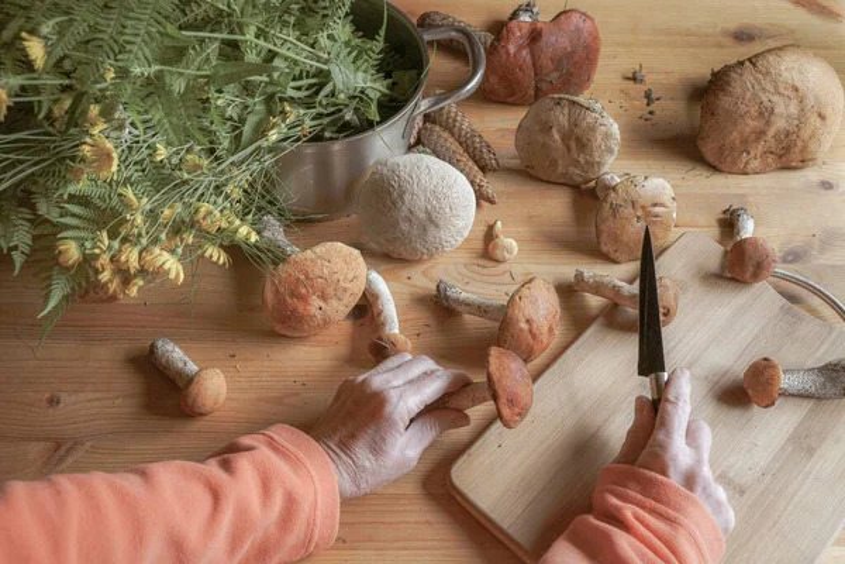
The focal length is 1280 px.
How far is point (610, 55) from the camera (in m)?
1.296
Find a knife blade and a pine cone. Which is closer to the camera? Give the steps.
Knife blade: pixel (651, 323), depth ~ 100.8 cm
Pine cone: pixel (457, 160), depth ~ 116.6 cm
Compare the depths: 100.8 < 116.6
Closer to the camera: knife blade
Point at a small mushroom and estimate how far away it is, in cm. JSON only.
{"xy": [513, 315], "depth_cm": 102.9}
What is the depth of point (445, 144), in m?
1.175
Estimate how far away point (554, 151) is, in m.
1.158
